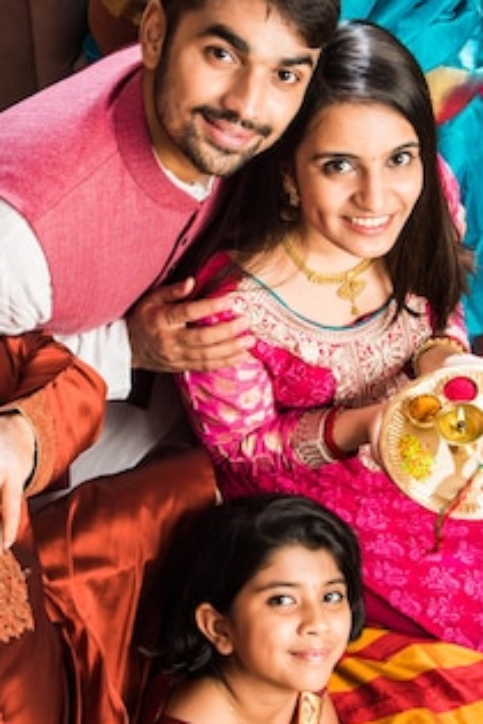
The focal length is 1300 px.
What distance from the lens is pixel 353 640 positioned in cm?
197

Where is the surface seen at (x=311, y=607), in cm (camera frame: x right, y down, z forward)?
(9, 32, 172)

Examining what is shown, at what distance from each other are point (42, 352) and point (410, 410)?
0.51 metres

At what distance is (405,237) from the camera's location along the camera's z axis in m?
1.92

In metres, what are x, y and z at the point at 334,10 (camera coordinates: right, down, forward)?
(0.12, -0.45, 1.66)

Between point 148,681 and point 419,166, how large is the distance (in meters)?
0.80

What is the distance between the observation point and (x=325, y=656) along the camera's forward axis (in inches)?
67.0

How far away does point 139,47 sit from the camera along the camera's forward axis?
186cm

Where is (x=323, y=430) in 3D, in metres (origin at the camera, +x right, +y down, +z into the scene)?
(0.12, 0.10, 1.92)

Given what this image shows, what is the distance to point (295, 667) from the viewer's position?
66.7 inches

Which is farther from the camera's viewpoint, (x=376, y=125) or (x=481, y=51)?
(x=481, y=51)

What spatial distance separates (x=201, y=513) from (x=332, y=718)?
348 millimetres

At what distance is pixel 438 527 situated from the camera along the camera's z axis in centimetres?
187

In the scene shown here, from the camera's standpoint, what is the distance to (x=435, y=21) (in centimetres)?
219

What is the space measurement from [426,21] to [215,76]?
679mm

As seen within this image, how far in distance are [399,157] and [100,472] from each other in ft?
2.20

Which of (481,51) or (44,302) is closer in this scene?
(44,302)

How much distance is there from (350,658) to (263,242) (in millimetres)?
641

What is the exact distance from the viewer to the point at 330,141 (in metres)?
1.73

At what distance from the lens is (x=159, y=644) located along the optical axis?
5.92 ft

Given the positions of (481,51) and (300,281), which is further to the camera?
(481,51)
